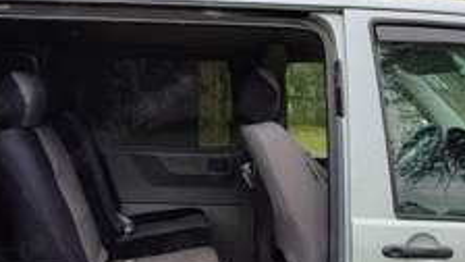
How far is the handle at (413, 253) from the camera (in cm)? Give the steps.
Edge pixels: (381, 253), (453, 253)
Real size ≈ 21.1 cm
Size in pixels = 453 - 381 = 72 px
Focal length ≈ 600 px
Distance = focal length * real size / size in pixels = 600 * 21.1 / 72 = 175.8 cm
